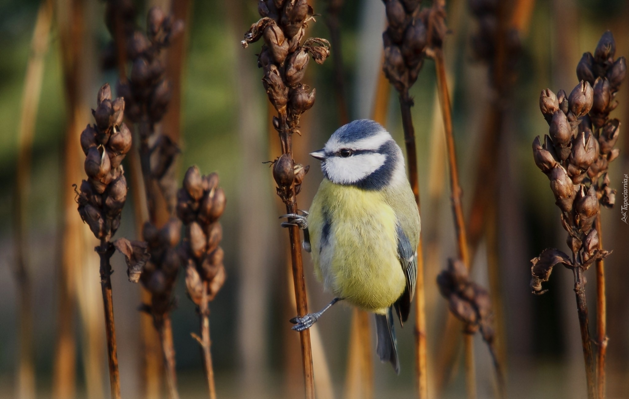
The brown plant stalk @ (157, 170) from the bird @ (363, 230), distance? Give it in metres. Round it.
0.09 m
What's the distance to the bird from the camera position? Give it in metres. Round it.
0.36 m
Between the dry seed pod @ (193, 284) and the spot at pixel (293, 14), what's the distance? Give it in metres. Round it.
0.11 m
Tell me the distance from the camera to the brown plant stalk @ (157, 170). Give it in metres. Round it.
0.34 m
